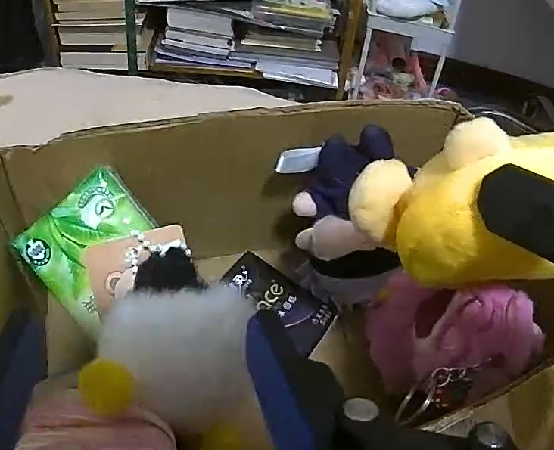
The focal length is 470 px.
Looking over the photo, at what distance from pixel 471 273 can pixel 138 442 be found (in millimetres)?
104

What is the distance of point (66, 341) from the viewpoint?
0.727 ft

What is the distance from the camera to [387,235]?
14.7cm

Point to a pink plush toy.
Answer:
(453,326)

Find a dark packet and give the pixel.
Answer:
(275, 303)

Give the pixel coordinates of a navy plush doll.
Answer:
(340, 188)

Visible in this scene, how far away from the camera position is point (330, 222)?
24.3 cm

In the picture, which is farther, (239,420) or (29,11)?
(29,11)

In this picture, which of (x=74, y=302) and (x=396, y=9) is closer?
(x=74, y=302)

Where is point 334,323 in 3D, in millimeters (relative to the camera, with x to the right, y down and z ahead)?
(35, 57, 269)

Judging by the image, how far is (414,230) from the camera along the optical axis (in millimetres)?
133

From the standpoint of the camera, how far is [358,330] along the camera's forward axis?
10.61 inches

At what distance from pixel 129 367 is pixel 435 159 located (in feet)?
0.365

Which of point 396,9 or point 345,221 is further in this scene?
point 396,9

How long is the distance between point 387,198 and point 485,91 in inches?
55.00

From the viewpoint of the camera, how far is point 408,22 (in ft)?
2.917

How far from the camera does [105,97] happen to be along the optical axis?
39.6 cm

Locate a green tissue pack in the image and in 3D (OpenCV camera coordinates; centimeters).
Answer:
(74, 228), at (-7.9, 0.2, 17.2)

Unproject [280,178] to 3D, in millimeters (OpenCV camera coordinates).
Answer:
(2, -24, 243)

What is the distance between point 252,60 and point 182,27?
0.175 metres

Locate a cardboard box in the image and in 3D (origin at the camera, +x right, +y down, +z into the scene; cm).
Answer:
[212, 159], at (-3.0, -3.0, 21.6)

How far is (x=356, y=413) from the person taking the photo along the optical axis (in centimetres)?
8.0
